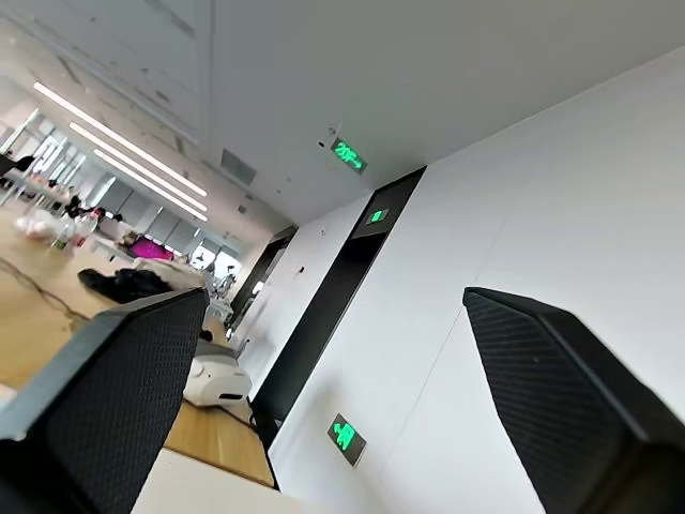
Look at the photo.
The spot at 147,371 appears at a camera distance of 7.2 cm.
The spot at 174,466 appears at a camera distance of 40.0 cm.
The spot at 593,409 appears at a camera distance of 5.4 cm.
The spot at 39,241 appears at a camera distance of 122.0 cm.
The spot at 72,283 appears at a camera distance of 94.0 cm.
